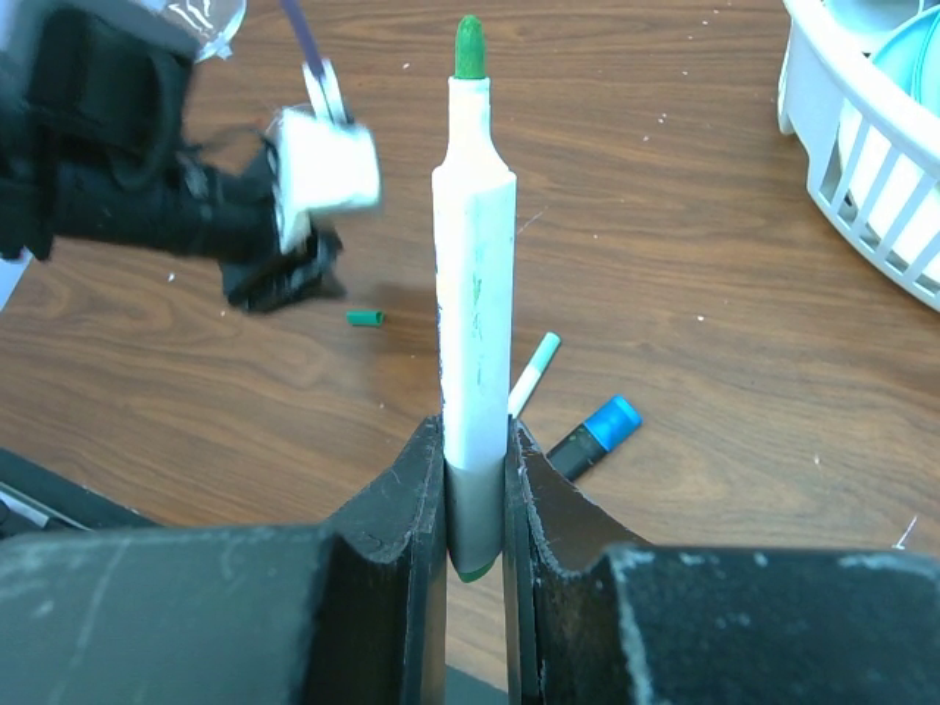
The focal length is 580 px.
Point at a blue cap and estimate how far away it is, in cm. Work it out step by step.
Location: (611, 425)
Opposite edges: (596, 438), (631, 407)
Span in the image = sqrt((631 - 596)^2 + (438 - 407)^2) = 47 px
Real span ≈ 3.2 cm
Distance = focal length * real span / span in the image = 580 * 3.2 / 47 = 39.5 cm
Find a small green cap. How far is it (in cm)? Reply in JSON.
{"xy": [472, 44], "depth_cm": 7.8}
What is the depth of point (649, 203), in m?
0.46
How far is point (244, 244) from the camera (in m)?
0.35
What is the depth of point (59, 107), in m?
0.25
